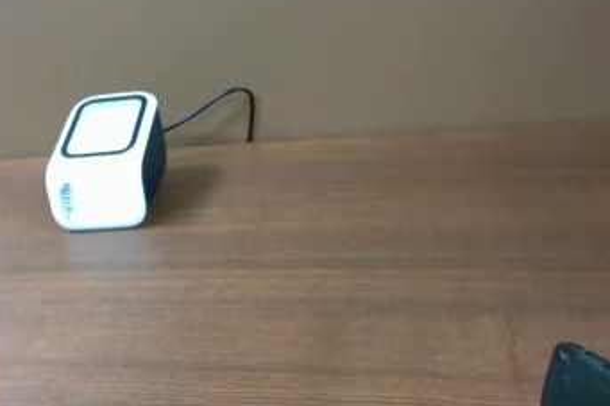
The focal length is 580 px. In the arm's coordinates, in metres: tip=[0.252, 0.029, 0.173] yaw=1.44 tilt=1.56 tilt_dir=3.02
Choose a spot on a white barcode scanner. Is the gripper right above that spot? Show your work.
White barcode scanner: at (110, 158)
Going straight down, the gripper lands: below the image
Offset right in the image: about -0.156 m
Offset up in the image: about 0.382 m
Image right, in the arm's axes = (cos(yaw), sin(yaw)) = (cos(1.44), sin(1.44)) = (0.130, 0.991)
Image up, in the arm's axes = (-sin(yaw), cos(yaw)) = (-0.991, 0.130)
Move = offset right * image right + offset up * image up = -0.156 * (0.130, 0.991) + 0.382 * (-0.991, 0.130) = (-0.399, -0.105) m
Goal = tip + move = (0.252, 0.029) + (-0.399, -0.105) = (-0.147, -0.076) m
Length of the move = sqrt((-0.399)^2 + (-0.105)^2) = 0.413 m
Lined up (within 0.02 m)? 0.413 >= 0.02, so no
